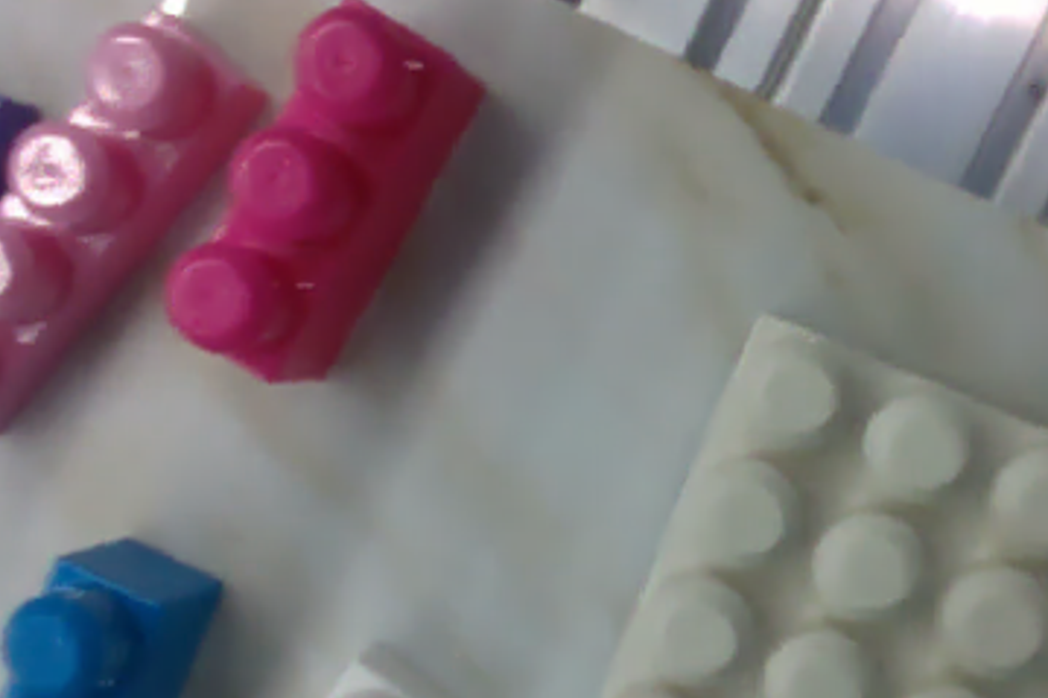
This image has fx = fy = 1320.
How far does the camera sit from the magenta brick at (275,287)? About 12.5 in.
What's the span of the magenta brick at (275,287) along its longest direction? Around 3.5 in, longest side.
